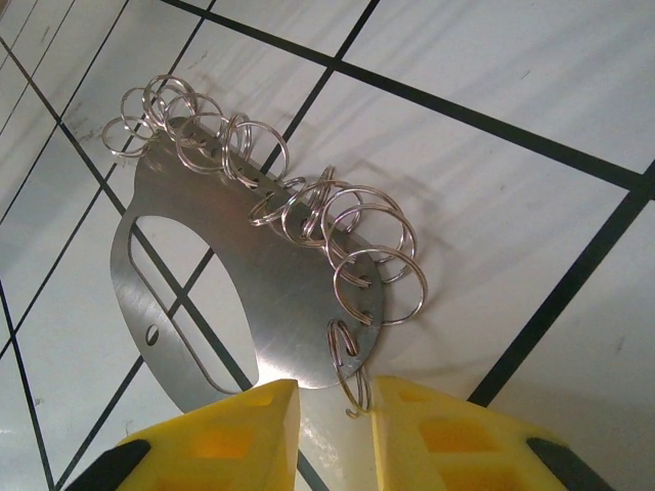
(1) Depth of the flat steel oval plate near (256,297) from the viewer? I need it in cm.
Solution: 12.9 cm
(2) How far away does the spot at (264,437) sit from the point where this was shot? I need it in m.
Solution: 0.065 m
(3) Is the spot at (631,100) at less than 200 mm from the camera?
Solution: yep
